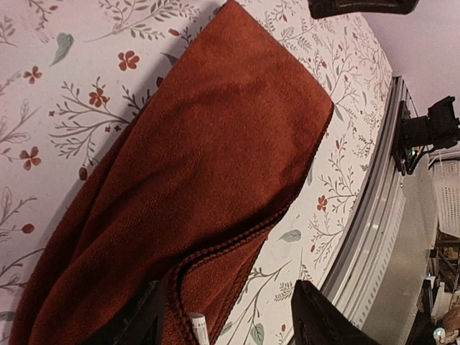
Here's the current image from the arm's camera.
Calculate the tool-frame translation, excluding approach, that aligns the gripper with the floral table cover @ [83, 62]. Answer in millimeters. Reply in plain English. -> Aligning the claw with the floral table cover @ [83, 62] in the gripper frame takes 98mm to the left and 94mm up.
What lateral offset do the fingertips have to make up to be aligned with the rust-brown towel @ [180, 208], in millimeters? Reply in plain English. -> The sideways correction needed to align the end effector with the rust-brown towel @ [180, 208] is 30mm to the left.
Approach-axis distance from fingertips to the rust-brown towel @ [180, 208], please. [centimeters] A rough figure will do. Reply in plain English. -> The approach-axis offset between the TCP and the rust-brown towel @ [180, 208] is 6cm.
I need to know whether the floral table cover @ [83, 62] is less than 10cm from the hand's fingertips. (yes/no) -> no
